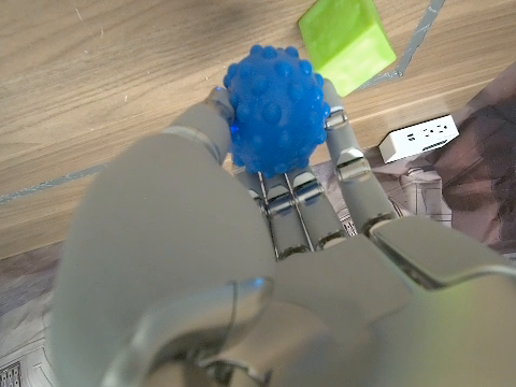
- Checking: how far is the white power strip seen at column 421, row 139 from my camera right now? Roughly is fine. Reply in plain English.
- 51 cm from the camera.
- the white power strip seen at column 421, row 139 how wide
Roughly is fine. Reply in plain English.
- roughly 6 cm
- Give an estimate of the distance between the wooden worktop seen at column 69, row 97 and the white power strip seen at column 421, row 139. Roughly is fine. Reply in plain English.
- approx 57 cm
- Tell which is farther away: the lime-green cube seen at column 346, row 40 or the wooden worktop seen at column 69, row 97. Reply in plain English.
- That would be the wooden worktop.
